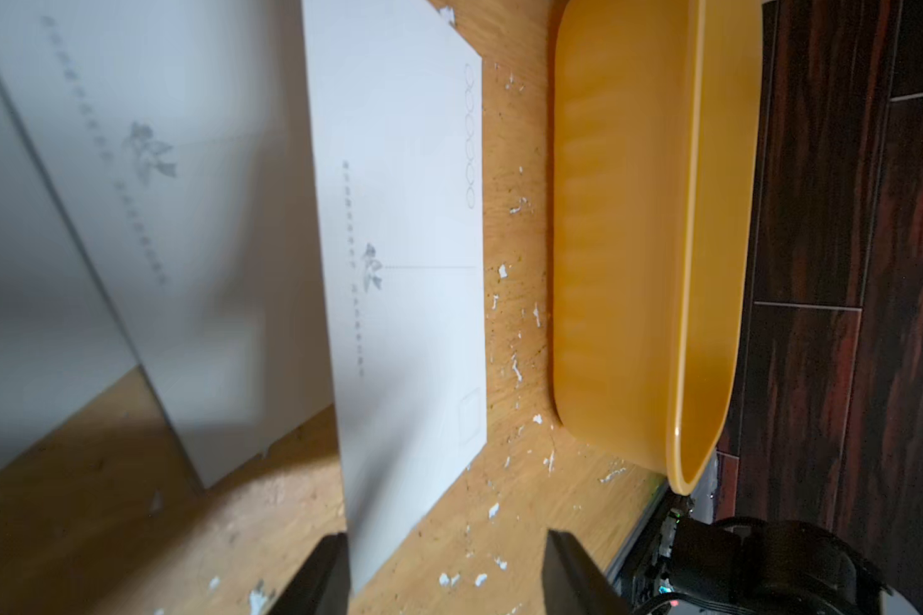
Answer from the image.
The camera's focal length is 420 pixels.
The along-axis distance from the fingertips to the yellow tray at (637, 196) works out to 11.1 centimeters.
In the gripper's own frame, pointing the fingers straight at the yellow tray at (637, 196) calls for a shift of 8.0 centimeters right and 5.1 centimeters up.
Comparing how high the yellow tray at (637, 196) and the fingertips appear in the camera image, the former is higher.
